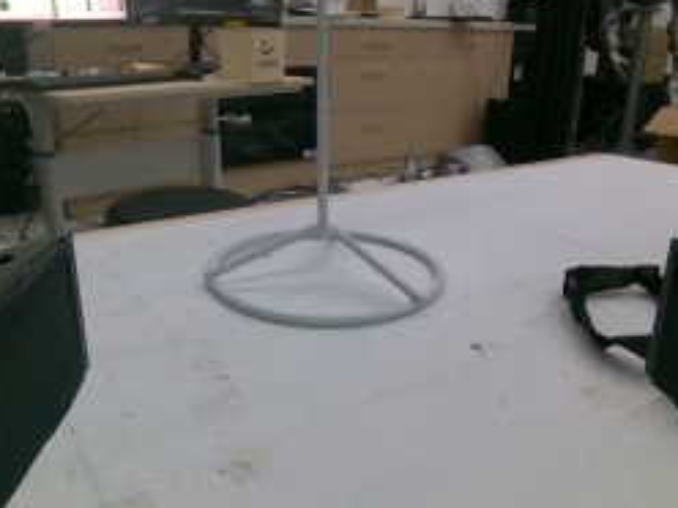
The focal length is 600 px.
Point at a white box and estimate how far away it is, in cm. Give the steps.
Pixel: (252, 47)
Endpoints: (220, 54), (282, 54)
Size in the image = 282 - 220 = 62 px
Physical size ~ 17.7 cm
Depth = focal length * physical size / size in the image = 600 * 17.7 / 62 = 171.3 cm
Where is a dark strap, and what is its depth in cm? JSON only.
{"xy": [589, 279], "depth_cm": 31.7}
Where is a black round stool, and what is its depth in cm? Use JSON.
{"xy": [162, 203], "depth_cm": 128.3}
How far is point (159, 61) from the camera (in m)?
2.530
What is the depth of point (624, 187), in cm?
55.4
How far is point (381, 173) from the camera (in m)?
3.266
